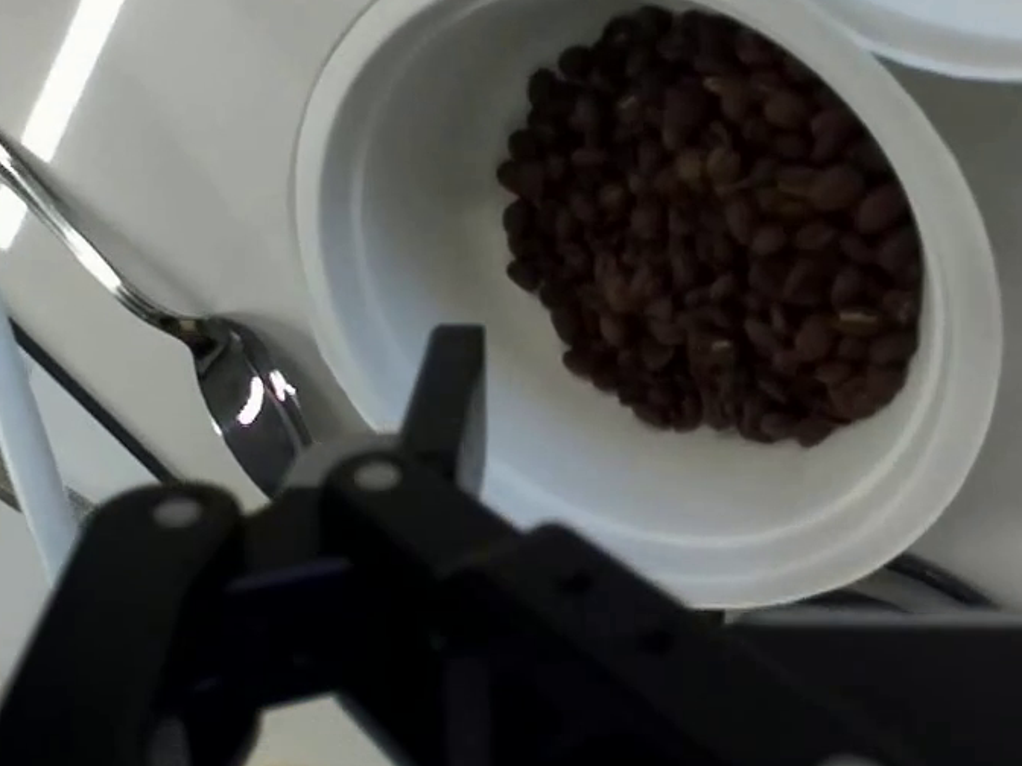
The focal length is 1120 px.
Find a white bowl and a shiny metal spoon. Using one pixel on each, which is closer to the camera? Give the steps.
White bowl: pixel (747, 522), depth ≈ 26.5 cm
Shiny metal spoon: pixel (247, 385), depth ≈ 36.7 cm
Comparison: 26.5 < 36.7
Closer to the camera: white bowl
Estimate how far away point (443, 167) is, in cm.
27.9
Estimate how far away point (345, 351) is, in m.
0.272
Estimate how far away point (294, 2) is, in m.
0.305
